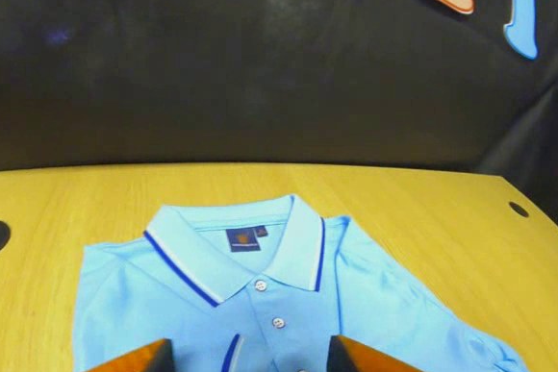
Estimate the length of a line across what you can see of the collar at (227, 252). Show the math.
Physical span: about 12.2 cm
Opposite edges: (164, 258), (323, 243)
Span in pixels = sqrt((323 - 164)^2 + (258 - 243)^2) = 160 px
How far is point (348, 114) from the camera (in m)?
0.339
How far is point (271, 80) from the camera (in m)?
0.286
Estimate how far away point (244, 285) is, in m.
0.204
